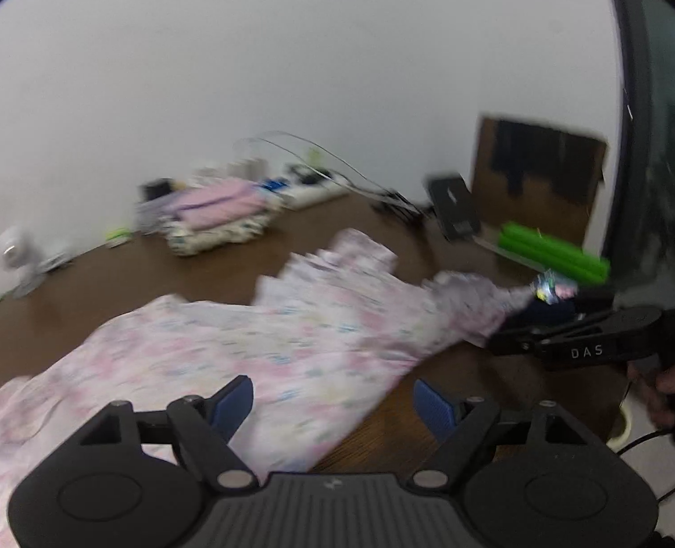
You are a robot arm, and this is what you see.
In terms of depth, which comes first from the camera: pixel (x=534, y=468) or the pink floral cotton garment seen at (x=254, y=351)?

Pixel (x=534, y=468)

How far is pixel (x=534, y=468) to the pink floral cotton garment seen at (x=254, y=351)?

23.6 centimetres

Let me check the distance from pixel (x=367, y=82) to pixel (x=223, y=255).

65.5 centimetres

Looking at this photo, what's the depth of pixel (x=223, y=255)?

44.6 centimetres

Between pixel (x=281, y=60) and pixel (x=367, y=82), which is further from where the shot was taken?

Pixel (x=367, y=82)

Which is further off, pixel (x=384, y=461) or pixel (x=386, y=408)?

Pixel (x=386, y=408)

